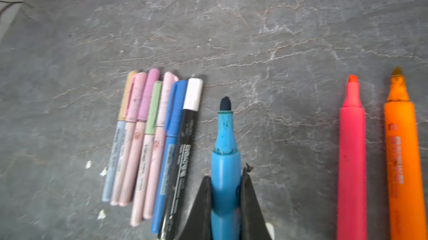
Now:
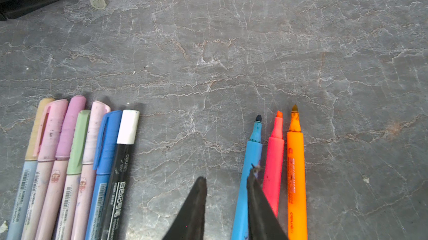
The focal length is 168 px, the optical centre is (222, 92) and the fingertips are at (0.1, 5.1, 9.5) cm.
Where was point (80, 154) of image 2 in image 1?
[155, 118]
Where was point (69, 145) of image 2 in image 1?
[147, 109]
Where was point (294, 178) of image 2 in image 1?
[400, 163]
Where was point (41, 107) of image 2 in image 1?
[129, 78]
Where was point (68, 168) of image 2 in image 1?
[146, 129]
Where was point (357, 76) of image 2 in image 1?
out of view
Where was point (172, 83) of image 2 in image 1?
[233, 54]
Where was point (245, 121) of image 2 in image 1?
[320, 91]
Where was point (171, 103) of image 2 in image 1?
[233, 73]
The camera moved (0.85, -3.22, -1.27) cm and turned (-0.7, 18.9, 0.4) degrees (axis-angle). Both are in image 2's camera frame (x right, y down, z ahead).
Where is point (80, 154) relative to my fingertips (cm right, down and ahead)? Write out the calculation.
Match in image 1: (155, 118)
Lens distortion: small
With the camera's turn undone = (155, 118) rotated by (0.7, -18.9, -0.4) degrees = (78, 122)
Disparity in y = 122 - 154 = -32 px
Pixels from centre = 122 - 92 = 30 px
Depth = (focal length · move down - pixels from centre · move ahead) / disparity = (168 · (-3.22) - 30 · (-1.27)) / (-32) = (-540.96 - (-38.1)) / (-32) = -502.86 / (-32) = 15.7 cm
Right of the camera ≈ -13.4 cm
Down from the camera ≈ 5.4 cm
Offset = (right, down, depth) - fingertips = (-13.4, 5.4, 15.7) - (0.1, 5.1, 9.5) = (-13.5, 0.3, 6.2) cm
Would the fingertips close on that exact spot? no
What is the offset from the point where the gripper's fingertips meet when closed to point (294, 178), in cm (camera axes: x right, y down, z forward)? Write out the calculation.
Match in image 1: (400, 163)
Lens distortion: small, but non-square pixels can throw off triangulation
Depth by eye ≈ 15.1 cm
Right of the camera ≈ 6.4 cm
Down from the camera ≈ 7.2 cm
Offset = (right, down, depth) - fingertips = (6.4, 7.2, 15.1) - (0.1, 5.1, 9.5) = (6.3, 2.1, 5.6) cm
Would the fingertips close on that exact spot? no
